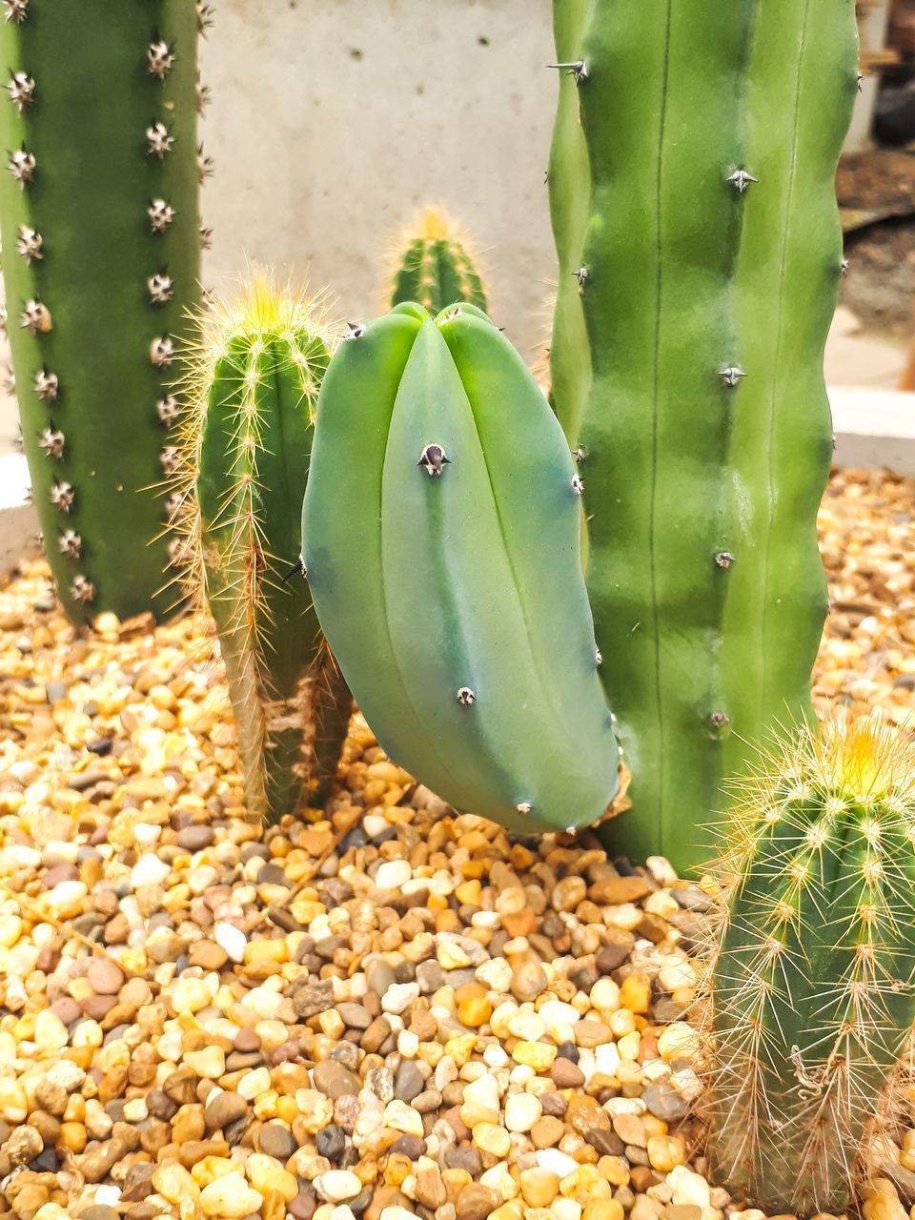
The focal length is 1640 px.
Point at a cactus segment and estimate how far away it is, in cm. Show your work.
Position in the image: (264, 543)
Endpoints: (245, 291), (286, 810)
Size in pixels = √((286 − 245)² + (810 − 291)²) = 521 px
Actual size ≈ 23.0 cm
Depth = focal length × actual size ÷ size in pixels = 1640 × 23.0 ÷ 521 = 72.4 cm
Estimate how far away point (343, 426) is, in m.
0.608
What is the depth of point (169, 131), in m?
0.928
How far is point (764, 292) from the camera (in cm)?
70.9
